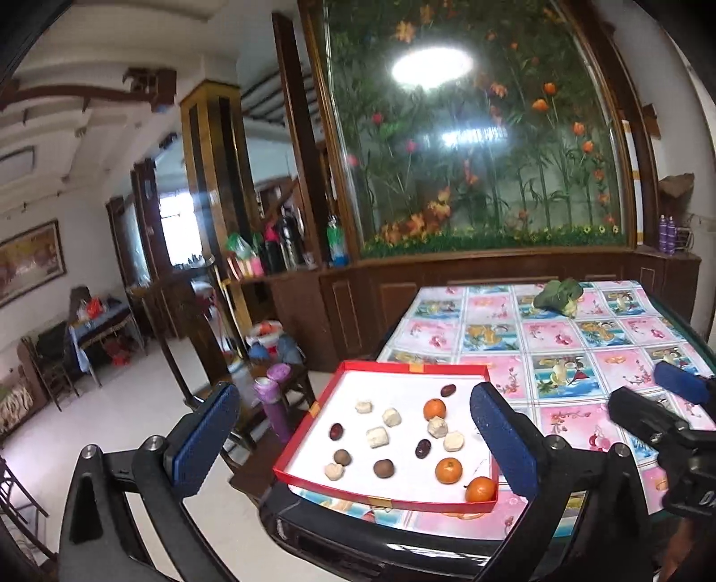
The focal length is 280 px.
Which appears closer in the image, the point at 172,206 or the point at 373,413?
the point at 373,413

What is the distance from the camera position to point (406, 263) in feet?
5.169

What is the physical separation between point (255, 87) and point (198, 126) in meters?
1.373

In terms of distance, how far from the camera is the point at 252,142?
13.268 feet

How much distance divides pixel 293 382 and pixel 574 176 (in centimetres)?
180.2

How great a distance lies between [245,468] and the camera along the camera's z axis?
0.621 meters

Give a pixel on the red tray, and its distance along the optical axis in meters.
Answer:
(296,437), 0.339 meters

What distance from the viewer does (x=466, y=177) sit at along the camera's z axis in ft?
4.374

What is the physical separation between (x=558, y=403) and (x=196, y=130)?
2754mm

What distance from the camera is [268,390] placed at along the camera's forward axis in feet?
2.153

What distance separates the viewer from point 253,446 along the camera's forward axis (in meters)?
0.824

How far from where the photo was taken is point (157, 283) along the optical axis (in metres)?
0.900

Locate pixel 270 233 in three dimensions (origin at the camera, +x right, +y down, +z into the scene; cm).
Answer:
(-64.8, -53.9, 201.8)

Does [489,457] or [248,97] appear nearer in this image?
[489,457]

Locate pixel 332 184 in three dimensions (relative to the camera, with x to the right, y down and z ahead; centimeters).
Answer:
(-14.8, -79.1, 172.1)

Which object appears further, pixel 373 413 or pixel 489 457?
pixel 373 413

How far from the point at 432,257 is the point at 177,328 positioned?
3.406 m

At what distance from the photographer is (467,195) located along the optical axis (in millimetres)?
1372
